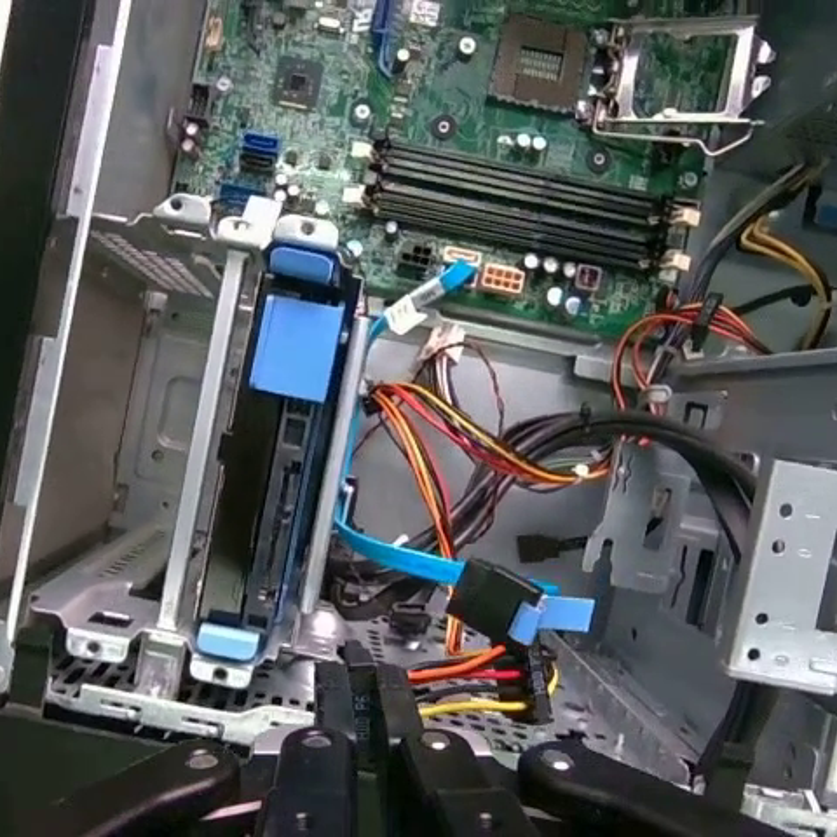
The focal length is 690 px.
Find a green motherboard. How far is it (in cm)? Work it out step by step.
Location: (311, 74)
Edges: (176, 168), (703, 168)
Size in pixels = 703 - 176 = 527 px
True size ≈ 24.7 cm
Depth = focal length · true size / size in pixels = 690 · 24.7 / 527 = 32.3 cm
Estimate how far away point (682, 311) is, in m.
0.30
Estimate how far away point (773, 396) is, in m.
0.24
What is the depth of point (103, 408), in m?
0.30
